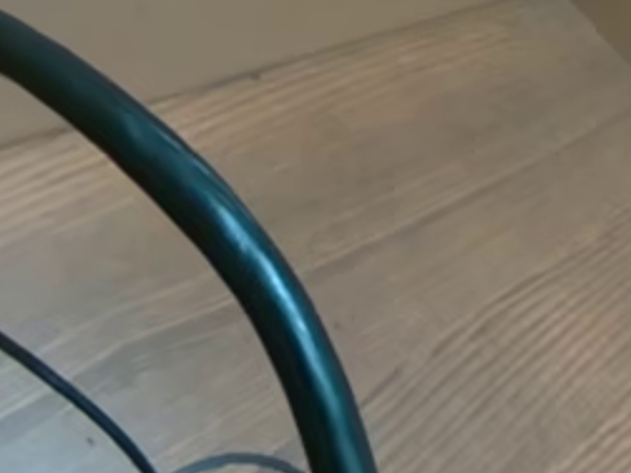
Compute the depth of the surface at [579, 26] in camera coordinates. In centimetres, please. About 88.4 centimetres.
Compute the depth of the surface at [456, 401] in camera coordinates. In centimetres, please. About 55.6 centimetres.
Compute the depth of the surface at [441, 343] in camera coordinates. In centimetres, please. About 57.9 centimetres.
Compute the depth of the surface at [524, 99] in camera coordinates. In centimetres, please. About 77.4 centimetres.
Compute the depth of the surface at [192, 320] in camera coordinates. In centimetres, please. About 52.2 centimetres.
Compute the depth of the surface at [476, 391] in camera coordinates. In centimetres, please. About 56.6 centimetres.
